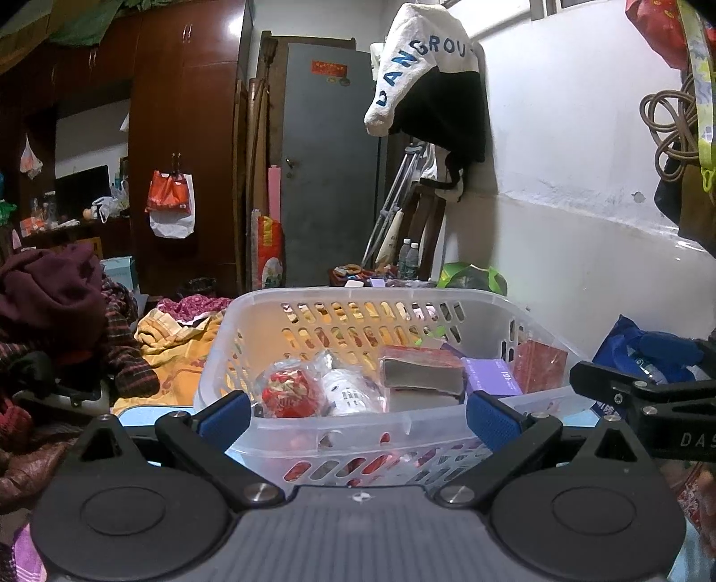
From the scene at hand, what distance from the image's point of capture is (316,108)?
2.167 m

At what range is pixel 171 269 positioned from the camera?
209.3 cm

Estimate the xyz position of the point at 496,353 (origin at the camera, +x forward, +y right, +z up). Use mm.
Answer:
(339, 152, -39)

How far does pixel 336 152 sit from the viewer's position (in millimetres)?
2369

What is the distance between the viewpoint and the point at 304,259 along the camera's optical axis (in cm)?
263.2

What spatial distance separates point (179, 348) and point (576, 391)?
100.3 centimetres

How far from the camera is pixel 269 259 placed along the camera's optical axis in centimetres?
242.0

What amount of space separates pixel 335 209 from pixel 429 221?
1219 mm

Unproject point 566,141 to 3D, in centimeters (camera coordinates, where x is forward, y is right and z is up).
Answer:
(72.3, 60.6, 50.9)

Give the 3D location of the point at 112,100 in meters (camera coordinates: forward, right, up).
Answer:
(1.722, -2.014, 1.792)

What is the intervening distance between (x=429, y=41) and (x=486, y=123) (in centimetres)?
40.0

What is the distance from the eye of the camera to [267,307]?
0.309 m

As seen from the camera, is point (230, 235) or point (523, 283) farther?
point (230, 235)

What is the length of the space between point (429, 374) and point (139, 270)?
2.461m

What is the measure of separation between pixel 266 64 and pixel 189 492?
3.001 meters

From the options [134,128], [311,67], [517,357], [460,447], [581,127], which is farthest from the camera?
[311,67]

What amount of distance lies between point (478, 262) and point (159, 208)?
6.424 ft

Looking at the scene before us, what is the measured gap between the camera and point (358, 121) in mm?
2304

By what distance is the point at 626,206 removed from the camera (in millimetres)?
575

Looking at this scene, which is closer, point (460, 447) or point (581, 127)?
point (460, 447)

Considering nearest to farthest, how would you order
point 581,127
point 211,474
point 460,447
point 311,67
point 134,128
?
point 211,474 < point 460,447 < point 581,127 < point 134,128 < point 311,67

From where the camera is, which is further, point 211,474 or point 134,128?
point 134,128

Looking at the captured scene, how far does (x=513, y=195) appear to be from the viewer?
1017mm
